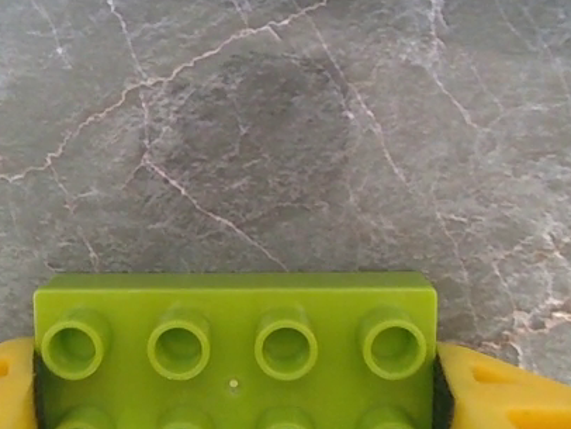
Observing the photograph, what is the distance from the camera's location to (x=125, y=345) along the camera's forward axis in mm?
86

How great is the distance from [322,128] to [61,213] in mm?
47

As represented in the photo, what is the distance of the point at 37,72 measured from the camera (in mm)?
88

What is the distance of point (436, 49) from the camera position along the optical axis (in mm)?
91

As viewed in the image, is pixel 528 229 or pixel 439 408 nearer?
pixel 439 408

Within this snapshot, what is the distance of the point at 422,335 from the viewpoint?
8.5cm

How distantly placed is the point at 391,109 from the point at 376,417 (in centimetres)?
4.9

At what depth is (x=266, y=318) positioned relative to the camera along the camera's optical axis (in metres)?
0.09

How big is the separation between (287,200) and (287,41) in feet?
0.09

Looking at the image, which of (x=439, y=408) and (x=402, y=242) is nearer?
(x=439, y=408)

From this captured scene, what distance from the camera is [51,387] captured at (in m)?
0.07

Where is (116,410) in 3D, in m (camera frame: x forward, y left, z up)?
(0.087, 0.027, -0.031)

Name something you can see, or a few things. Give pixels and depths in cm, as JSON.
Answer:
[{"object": "lime eight-stud brick", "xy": [234, 376], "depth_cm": 8.7}]

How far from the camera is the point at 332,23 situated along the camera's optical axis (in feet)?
0.29

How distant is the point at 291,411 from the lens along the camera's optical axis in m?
0.09

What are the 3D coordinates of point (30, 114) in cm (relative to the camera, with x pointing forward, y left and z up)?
(8.9, 4.3, 1.7)

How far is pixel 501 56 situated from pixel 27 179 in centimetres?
8.3
